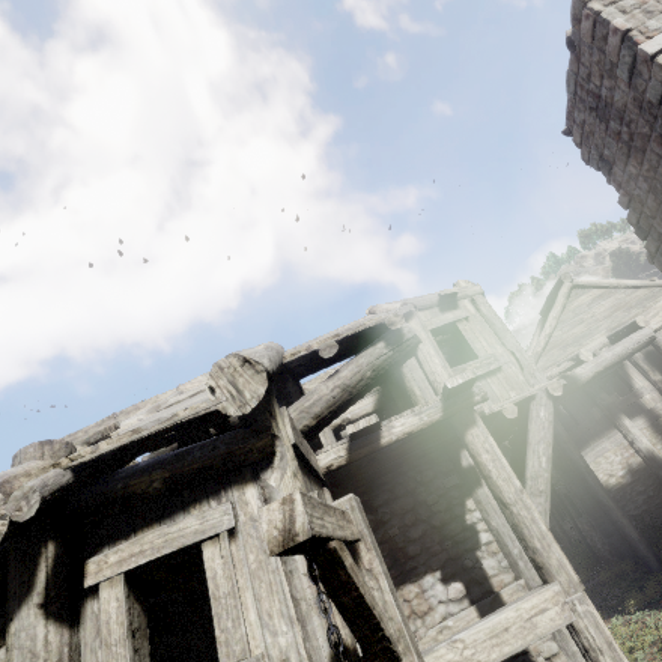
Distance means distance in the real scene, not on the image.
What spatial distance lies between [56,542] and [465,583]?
6.31 meters

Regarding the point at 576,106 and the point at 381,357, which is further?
the point at 576,106

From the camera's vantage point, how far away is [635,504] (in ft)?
50.2

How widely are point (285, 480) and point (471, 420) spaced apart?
11.6 ft

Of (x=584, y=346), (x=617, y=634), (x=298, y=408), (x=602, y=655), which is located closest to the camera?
(x=602, y=655)

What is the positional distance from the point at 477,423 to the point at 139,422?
486cm

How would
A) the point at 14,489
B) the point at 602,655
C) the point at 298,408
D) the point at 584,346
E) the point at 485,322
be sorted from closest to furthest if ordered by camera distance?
the point at 14,489, the point at 602,655, the point at 298,408, the point at 485,322, the point at 584,346

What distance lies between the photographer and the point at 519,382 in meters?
9.71

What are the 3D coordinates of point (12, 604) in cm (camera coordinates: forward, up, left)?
(442, -223, 261)

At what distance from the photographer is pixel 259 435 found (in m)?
4.90

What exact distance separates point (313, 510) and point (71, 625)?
339 centimetres

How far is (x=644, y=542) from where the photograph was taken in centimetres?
1296

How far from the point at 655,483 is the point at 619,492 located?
1168mm

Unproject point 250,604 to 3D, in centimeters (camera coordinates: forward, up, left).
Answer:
(435, -227, 65)

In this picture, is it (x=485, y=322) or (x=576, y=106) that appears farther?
(x=576, y=106)

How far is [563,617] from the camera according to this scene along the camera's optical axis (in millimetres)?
5914

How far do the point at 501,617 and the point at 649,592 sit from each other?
851 centimetres

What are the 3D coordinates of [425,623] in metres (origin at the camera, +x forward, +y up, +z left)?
(8.08, -4.61, -1.54)

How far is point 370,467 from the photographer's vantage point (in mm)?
8039

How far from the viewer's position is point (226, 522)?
461cm

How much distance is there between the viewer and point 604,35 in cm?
906

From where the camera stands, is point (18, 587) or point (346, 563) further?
point (18, 587)

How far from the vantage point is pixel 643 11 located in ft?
27.9
